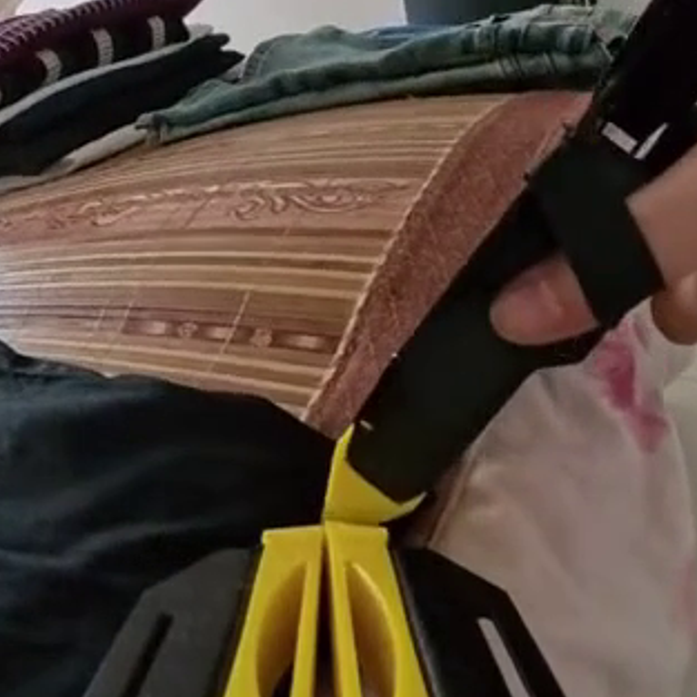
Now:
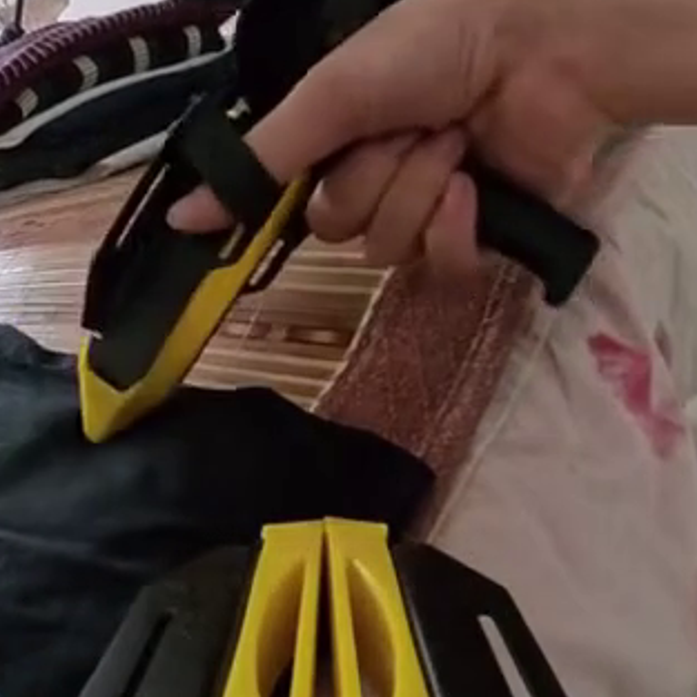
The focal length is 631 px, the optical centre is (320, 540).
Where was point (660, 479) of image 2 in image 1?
[647, 474]
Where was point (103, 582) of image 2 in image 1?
[101, 599]
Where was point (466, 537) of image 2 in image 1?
[463, 542]
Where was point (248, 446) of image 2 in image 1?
[238, 455]
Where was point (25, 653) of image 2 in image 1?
[26, 677]
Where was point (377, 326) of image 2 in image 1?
[363, 332]
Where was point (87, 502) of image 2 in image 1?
[77, 515]
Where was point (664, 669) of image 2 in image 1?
[655, 661]
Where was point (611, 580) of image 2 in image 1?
[602, 576]
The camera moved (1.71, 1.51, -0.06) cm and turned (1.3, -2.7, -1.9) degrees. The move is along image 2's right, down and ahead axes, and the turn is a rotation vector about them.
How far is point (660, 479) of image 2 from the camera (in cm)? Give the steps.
In image 1: (647, 474)
Lens distortion: too large to triangulate
Estimated depth ≈ 47.1 cm
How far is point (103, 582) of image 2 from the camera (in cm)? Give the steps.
In image 1: (101, 599)
Lens distortion: too large to triangulate
Estimated depth ≈ 38.9 cm
